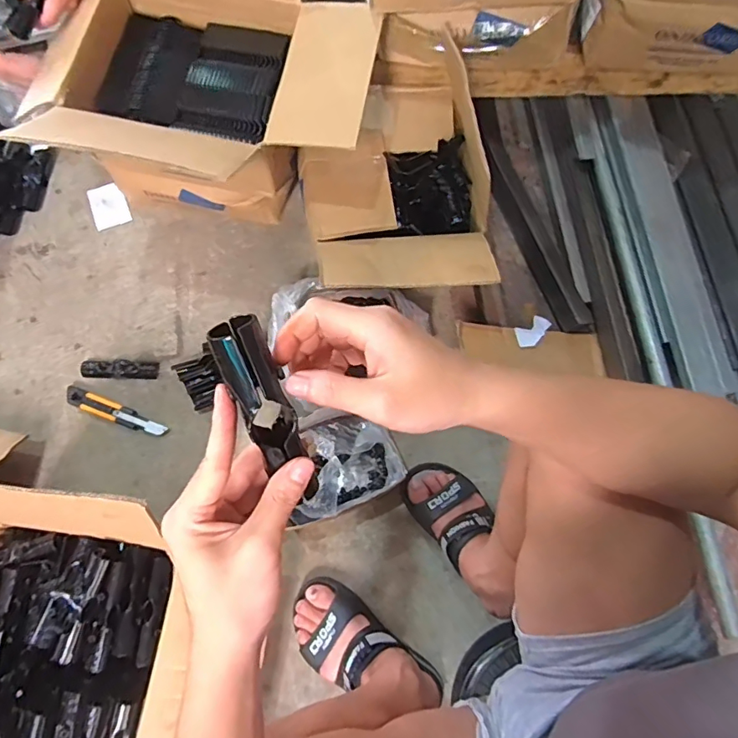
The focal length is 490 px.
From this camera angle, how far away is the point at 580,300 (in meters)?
0.89

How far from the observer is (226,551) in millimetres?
300

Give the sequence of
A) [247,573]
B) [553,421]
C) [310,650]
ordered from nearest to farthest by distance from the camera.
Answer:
[247,573], [553,421], [310,650]

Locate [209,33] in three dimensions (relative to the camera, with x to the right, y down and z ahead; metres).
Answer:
(-0.272, -0.573, 0.844)

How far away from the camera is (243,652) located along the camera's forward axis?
29.2cm

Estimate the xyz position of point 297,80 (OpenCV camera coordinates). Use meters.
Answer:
(-0.105, -0.424, 0.727)

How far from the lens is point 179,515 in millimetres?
297

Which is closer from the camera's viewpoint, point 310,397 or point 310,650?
point 310,397

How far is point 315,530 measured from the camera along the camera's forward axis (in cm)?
80.3

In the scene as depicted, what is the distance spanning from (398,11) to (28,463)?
946 millimetres

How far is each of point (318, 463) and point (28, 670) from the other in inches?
17.91

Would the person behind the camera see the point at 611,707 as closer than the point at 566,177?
Yes

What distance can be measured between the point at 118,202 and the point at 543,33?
0.81 metres

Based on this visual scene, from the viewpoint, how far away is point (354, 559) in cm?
79.5

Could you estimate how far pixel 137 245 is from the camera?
3.094ft

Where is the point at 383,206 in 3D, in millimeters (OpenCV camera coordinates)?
(24, -265, 804)

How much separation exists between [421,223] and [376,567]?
22.49 inches

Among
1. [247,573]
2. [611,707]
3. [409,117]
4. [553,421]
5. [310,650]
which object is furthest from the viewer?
[409,117]

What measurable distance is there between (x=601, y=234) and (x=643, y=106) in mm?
266

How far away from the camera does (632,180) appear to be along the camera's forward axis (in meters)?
0.91

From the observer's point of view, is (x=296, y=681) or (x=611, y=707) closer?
(x=611, y=707)

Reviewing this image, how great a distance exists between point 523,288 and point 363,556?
1.812 ft

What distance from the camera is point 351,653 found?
2.292ft
